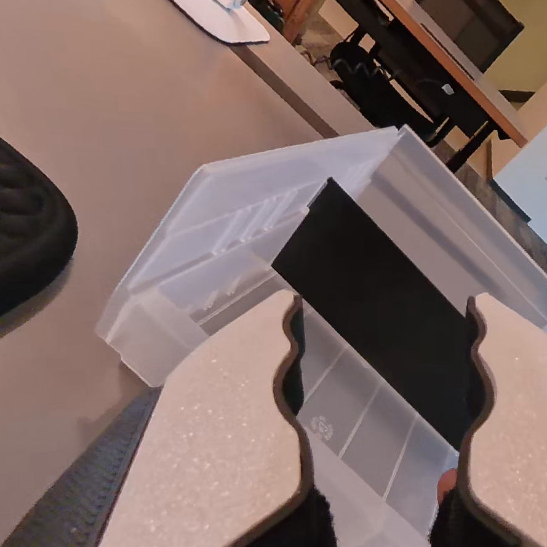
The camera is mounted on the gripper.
camera to point (425, 111) distance pls
Answer in m. No need to be exact. 2.26
Point (232, 495) to point (163, 541), how far in m? No need to be exact. 0.01
Depth to point (309, 490), please. Answer in m. No need to be exact. 0.07
